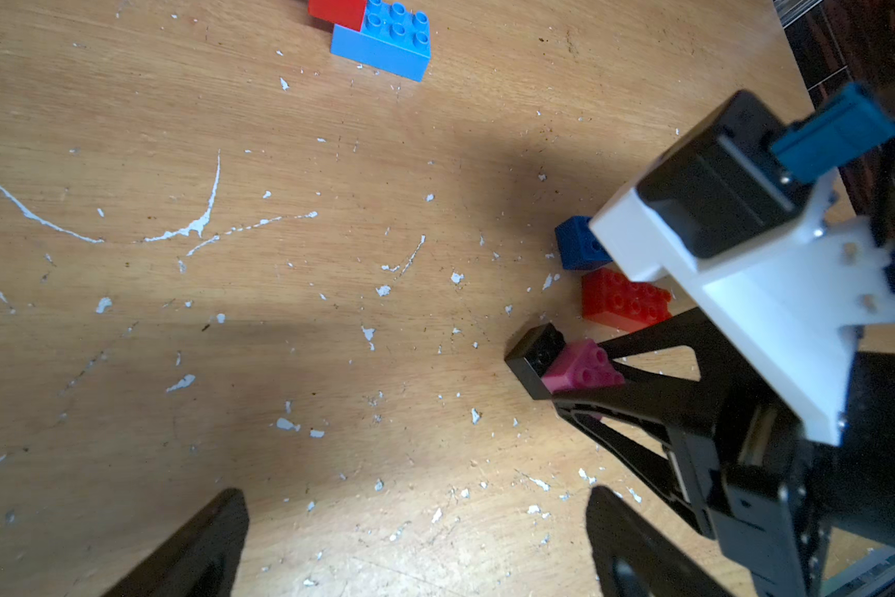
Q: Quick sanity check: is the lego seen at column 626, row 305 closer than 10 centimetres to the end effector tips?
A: no
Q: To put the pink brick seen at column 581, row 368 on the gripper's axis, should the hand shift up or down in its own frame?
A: down
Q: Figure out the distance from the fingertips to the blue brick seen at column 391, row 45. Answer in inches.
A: 9.6 inches
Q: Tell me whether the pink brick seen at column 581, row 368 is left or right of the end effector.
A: right
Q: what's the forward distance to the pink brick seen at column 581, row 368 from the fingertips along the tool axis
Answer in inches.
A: 3.5 inches
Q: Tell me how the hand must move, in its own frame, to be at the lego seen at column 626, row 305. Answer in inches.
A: 6.1 inches to the right; 0.9 inches down; 6.2 inches forward
